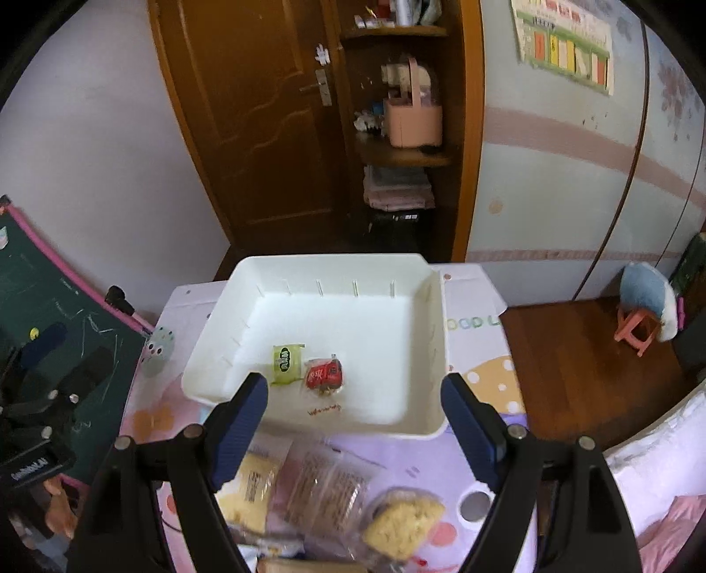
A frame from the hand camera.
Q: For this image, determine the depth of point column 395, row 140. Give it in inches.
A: 30.2 inches.
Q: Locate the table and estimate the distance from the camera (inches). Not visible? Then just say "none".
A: column 476, row 317, 15.5 inches
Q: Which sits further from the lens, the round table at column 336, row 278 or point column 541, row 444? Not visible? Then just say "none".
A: none
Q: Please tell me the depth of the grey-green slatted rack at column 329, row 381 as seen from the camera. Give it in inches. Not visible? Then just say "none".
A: none
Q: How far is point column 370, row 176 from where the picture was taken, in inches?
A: 43.2 inches.
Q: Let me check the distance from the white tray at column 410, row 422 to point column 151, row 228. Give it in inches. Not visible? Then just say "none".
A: 50.1 inches.
